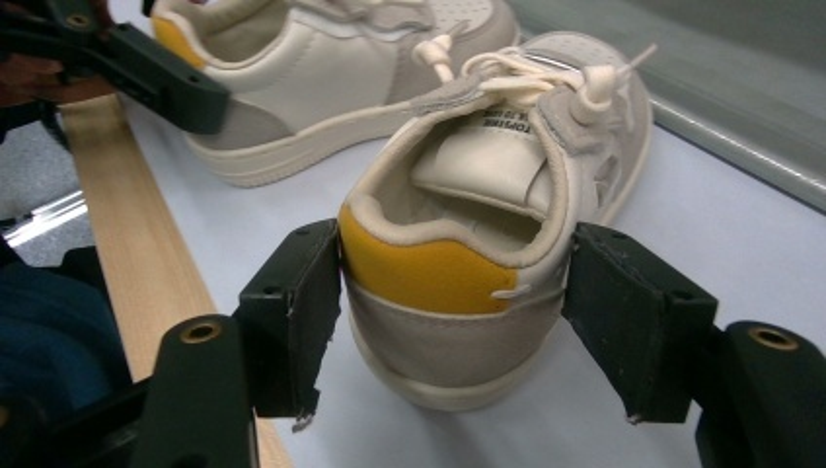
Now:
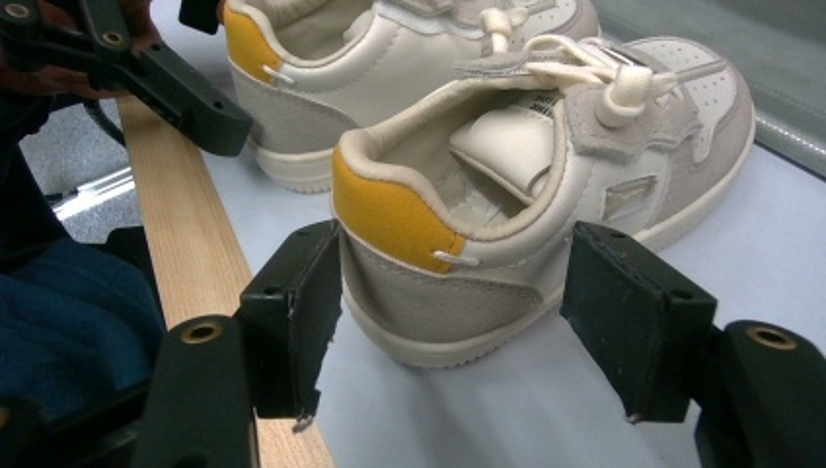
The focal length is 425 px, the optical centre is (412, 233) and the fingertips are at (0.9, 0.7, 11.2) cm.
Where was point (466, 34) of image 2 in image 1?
[382, 37]
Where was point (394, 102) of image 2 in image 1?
[318, 100]
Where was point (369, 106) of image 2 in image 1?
[294, 104]
